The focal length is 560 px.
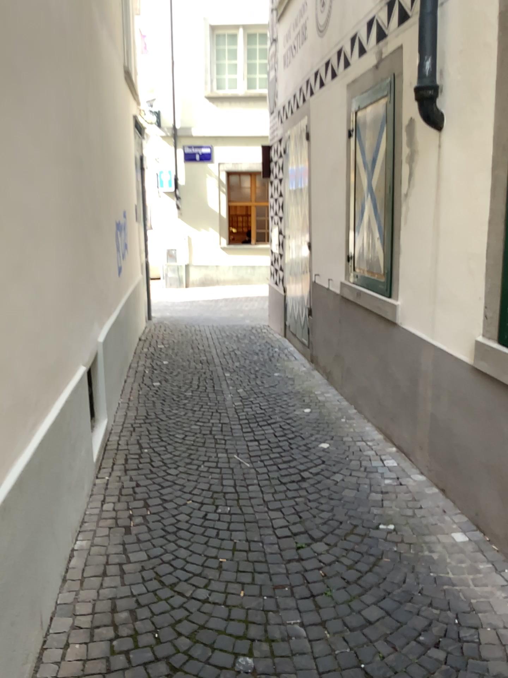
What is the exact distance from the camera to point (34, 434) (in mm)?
2066

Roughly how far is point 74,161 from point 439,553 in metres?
2.84

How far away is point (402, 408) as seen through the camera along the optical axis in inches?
155

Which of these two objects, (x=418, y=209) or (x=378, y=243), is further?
(x=378, y=243)

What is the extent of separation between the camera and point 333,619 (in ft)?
7.72

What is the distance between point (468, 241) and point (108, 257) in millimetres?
2975

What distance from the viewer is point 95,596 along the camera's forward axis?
7.97 ft

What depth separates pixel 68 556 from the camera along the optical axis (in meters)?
2.67

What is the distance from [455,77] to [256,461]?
2.68 m

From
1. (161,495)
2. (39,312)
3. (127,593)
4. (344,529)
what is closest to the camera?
(39,312)

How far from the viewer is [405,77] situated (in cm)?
353

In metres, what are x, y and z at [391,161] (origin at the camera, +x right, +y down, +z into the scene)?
(0.98, -1.20, 3.94)

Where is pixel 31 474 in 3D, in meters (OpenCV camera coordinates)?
(-0.80, 0.52, 2.04)

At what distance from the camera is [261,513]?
10.6 feet

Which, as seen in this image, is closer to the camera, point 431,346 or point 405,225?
point 431,346

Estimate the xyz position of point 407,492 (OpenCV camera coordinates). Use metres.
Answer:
(0.94, 0.98, 3.40)

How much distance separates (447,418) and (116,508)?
197cm

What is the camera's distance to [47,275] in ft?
8.07

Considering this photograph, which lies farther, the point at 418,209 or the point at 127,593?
the point at 418,209

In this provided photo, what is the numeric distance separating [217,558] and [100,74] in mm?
3973

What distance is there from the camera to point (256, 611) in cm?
239

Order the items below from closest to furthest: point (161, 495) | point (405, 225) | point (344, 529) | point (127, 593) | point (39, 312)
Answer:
point (39, 312), point (127, 593), point (344, 529), point (161, 495), point (405, 225)

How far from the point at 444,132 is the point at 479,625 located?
2.45 m
